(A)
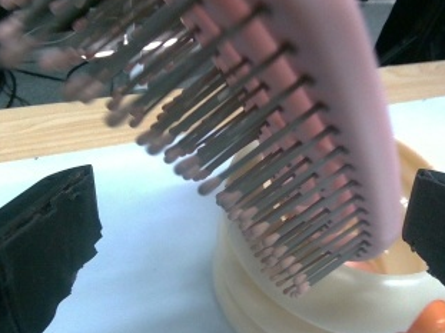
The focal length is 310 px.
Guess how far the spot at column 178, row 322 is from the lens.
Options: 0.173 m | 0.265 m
0.173 m
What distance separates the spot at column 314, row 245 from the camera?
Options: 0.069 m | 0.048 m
0.069 m
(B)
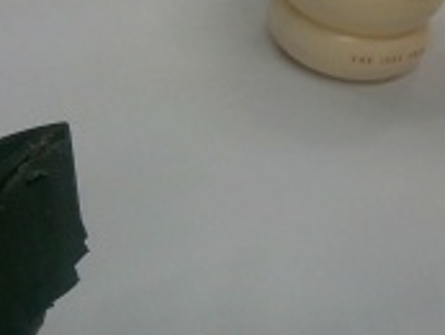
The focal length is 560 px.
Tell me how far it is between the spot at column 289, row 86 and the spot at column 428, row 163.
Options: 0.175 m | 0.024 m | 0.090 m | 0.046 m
0.090 m
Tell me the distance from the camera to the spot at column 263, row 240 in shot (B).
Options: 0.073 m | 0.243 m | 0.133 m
0.243 m
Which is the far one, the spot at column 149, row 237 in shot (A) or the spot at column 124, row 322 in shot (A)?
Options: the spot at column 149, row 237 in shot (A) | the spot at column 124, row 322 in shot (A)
the spot at column 149, row 237 in shot (A)
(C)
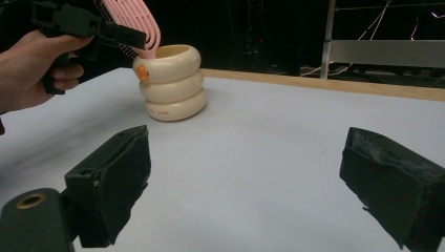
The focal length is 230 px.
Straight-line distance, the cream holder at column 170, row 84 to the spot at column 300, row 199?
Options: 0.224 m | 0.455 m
0.224 m
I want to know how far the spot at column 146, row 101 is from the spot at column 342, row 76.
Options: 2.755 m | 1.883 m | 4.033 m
1.883 m
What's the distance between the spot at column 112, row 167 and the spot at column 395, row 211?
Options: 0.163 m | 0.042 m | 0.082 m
0.082 m
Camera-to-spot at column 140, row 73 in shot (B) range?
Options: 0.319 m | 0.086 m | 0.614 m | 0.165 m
0.319 m
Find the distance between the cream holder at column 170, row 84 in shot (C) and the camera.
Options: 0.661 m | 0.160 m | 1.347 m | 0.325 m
0.325 m
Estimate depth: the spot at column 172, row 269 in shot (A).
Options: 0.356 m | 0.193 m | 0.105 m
0.193 m
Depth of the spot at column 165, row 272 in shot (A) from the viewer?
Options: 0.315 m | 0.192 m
0.192 m
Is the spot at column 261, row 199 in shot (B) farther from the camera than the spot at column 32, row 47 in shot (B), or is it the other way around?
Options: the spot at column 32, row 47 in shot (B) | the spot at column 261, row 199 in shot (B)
the spot at column 32, row 47 in shot (B)
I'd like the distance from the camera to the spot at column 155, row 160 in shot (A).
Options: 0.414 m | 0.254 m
0.254 m
